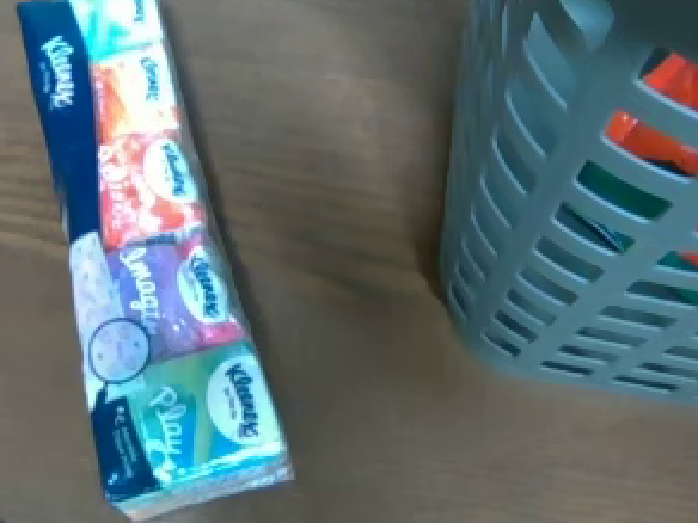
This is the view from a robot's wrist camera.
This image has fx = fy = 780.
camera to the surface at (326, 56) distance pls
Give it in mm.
It's roughly 467 mm from the lens.
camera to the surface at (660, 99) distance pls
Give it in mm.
It's roughly 185 mm from the lens.
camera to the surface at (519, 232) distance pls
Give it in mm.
It's roughly 255 mm from the lens.
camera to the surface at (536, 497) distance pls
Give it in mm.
It's roughly 361 mm from the lens.
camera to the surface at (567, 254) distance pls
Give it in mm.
It's roughly 268 mm from the lens.
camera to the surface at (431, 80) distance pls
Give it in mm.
It's roughly 468 mm from the lens.
